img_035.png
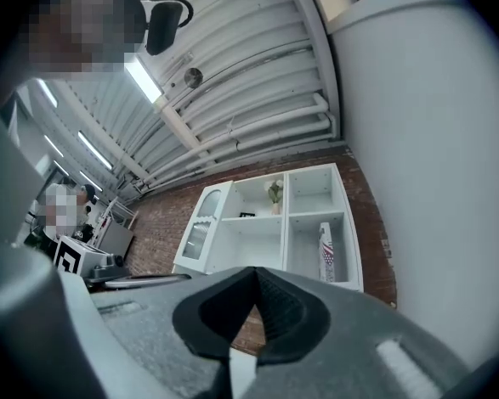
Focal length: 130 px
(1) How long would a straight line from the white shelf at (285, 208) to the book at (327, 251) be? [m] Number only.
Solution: 0.29
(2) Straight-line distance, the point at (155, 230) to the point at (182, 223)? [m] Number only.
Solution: 0.75
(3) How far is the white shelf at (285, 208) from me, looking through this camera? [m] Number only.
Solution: 0.65
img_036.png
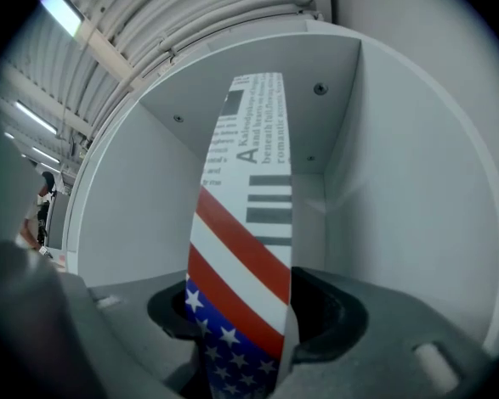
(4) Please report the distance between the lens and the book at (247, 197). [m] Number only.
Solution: 0.06
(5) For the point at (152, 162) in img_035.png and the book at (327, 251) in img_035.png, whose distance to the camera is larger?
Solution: point at (152, 162) in img_035.png
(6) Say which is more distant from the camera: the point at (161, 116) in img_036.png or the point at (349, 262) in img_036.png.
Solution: point at (161, 116) in img_036.png
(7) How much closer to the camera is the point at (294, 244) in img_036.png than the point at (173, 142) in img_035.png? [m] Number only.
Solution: 1.81
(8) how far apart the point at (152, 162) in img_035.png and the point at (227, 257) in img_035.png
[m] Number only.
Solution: 3.04
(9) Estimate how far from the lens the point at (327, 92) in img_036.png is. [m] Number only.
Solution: 0.10
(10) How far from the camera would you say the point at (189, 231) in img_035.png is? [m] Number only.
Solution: 0.87
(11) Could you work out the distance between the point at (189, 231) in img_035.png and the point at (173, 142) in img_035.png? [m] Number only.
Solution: 1.96
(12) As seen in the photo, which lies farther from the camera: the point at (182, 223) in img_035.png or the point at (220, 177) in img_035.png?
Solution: point at (220, 177) in img_035.png
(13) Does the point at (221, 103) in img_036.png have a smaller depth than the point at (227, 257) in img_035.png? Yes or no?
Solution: Yes
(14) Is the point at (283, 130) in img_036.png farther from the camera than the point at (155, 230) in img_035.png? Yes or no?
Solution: No
